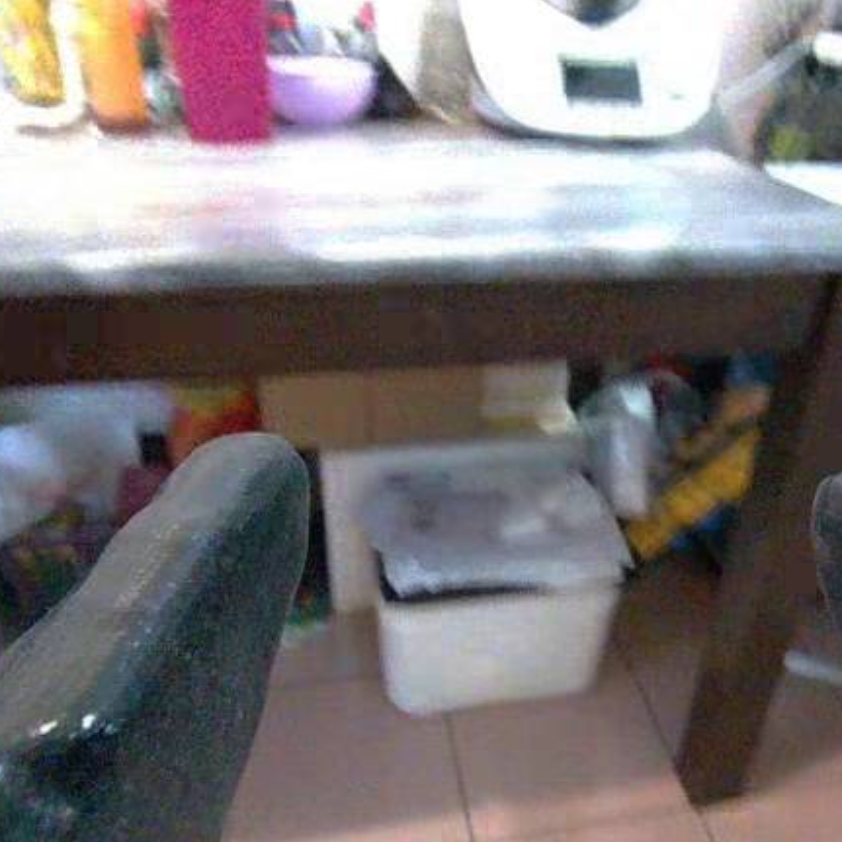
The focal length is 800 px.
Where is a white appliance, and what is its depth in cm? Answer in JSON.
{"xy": [624, 61], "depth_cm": 85.9}
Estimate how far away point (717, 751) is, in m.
0.895
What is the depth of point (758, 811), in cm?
94.6
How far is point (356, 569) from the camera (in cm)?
113.4
